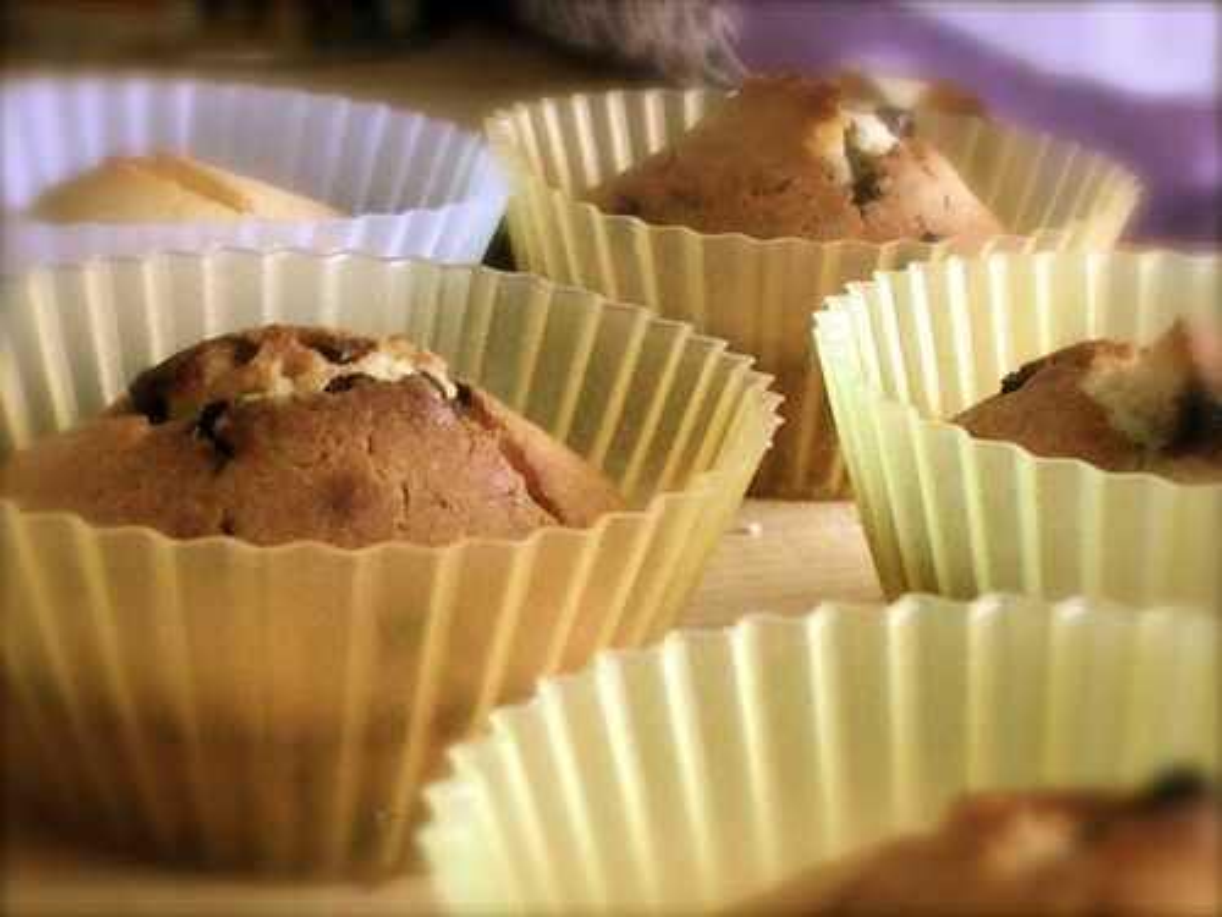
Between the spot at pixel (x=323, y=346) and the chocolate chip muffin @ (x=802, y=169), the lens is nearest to the spot at pixel (x=323, y=346).
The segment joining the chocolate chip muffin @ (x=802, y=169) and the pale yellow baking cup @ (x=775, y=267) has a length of 2 centimeters.
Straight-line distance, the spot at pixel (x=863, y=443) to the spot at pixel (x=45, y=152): 13 centimeters.
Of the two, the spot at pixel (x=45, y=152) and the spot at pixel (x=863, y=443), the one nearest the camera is the spot at pixel (x=863, y=443).
